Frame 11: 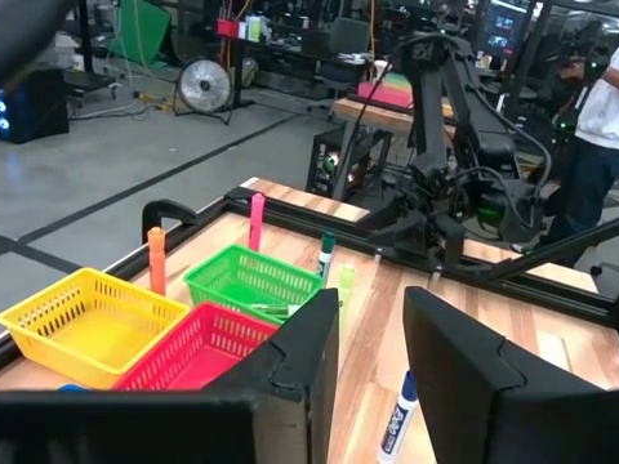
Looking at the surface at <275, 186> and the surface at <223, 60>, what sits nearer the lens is the surface at <275, 186>.
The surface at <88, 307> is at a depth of 527 mm.
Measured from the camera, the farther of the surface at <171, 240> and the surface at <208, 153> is the surface at <208, 153>.
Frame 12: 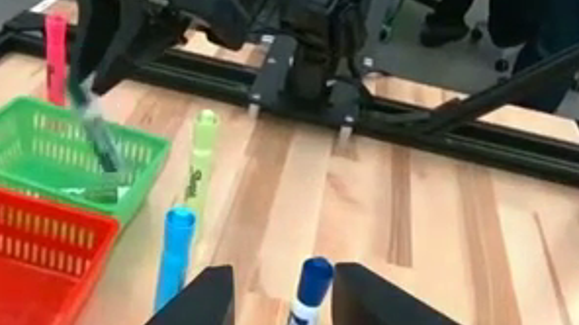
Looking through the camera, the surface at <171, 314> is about 82 mm away.
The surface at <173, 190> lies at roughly 582 mm from the camera.
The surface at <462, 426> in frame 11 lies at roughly 69 mm from the camera.
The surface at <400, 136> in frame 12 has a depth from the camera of 741 mm.
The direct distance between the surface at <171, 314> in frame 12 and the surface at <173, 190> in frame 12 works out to 509 mm.
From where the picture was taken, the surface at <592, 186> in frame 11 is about 1922 mm away.
